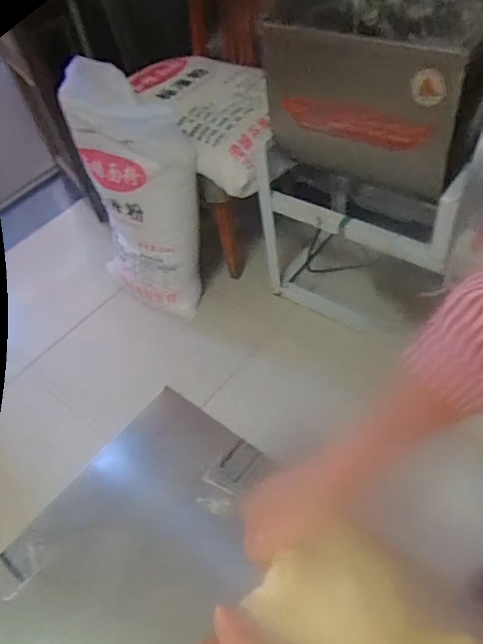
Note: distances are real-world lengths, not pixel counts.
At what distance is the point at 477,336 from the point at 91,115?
118.9 cm

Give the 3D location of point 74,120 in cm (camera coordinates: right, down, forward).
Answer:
(-44.5, -53.9, 129.4)

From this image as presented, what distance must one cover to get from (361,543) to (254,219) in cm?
130.6

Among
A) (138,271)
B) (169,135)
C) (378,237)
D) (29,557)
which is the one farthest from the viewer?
(138,271)

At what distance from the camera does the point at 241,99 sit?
4.858 ft

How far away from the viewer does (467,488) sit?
127.5 cm

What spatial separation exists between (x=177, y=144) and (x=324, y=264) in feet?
2.195

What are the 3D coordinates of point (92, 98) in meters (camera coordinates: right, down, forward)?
(-0.386, -0.579, 1.255)

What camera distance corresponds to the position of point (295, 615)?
363 millimetres

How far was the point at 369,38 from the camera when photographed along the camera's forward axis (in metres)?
1.049

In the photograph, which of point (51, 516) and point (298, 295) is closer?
point (51, 516)

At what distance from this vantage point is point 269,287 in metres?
1.731

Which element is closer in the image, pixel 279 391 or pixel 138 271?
pixel 279 391

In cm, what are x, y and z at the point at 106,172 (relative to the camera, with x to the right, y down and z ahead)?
(-39.6, -44.0, 142.4)

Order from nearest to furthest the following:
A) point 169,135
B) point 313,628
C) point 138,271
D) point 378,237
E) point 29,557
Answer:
point 313,628, point 29,557, point 378,237, point 169,135, point 138,271

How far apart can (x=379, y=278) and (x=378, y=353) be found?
331 millimetres

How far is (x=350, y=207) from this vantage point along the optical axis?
1.728 meters

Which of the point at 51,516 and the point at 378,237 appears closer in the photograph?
the point at 51,516

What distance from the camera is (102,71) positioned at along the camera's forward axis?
1.381 metres

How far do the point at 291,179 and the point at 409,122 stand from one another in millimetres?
573

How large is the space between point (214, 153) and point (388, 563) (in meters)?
1.231

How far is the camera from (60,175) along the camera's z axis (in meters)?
2.344

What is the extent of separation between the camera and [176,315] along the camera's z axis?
1.782 m
